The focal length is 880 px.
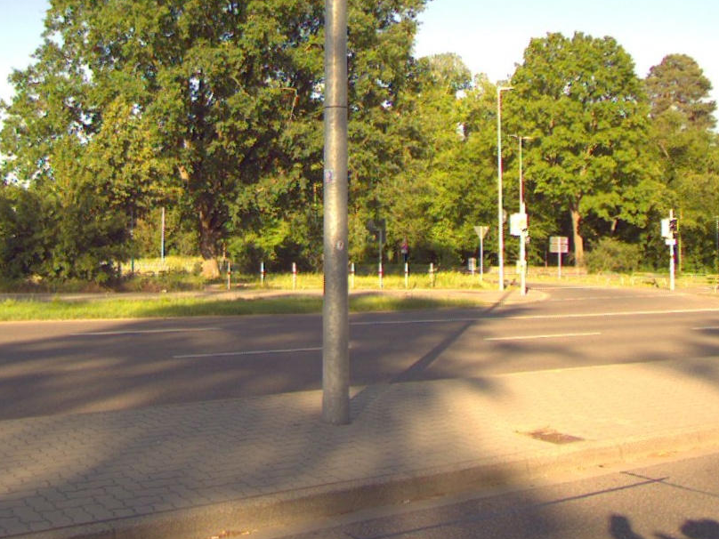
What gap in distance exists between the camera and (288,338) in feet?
42.4

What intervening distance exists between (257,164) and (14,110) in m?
13.1

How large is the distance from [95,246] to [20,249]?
2.47 meters

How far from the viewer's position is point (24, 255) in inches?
1021

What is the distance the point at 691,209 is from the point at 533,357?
8021 cm

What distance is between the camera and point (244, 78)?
42343mm

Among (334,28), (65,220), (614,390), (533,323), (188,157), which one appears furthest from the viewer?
(188,157)

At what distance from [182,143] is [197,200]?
4.81m

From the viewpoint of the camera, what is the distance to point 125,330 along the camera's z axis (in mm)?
13321

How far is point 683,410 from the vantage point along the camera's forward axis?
787 cm

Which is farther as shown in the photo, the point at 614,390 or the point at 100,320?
the point at 100,320

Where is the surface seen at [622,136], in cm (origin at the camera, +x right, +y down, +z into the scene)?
(2196, -1113, 8185)

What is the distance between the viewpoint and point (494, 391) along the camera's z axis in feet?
26.4

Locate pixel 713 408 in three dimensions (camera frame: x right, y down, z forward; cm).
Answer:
(279, 108, 797)

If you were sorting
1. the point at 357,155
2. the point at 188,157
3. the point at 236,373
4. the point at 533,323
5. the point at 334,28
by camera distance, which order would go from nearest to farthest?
1. the point at 334,28
2. the point at 236,373
3. the point at 533,323
4. the point at 188,157
5. the point at 357,155

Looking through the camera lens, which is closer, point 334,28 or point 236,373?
point 334,28

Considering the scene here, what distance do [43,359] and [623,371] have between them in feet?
20.4

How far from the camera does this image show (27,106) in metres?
37.7

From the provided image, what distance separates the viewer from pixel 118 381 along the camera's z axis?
828cm

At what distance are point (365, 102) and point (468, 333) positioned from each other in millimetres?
27545

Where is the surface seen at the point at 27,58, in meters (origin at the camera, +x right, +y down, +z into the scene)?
(-16.98, -10.48, 42.56)

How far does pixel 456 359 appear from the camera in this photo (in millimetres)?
11056
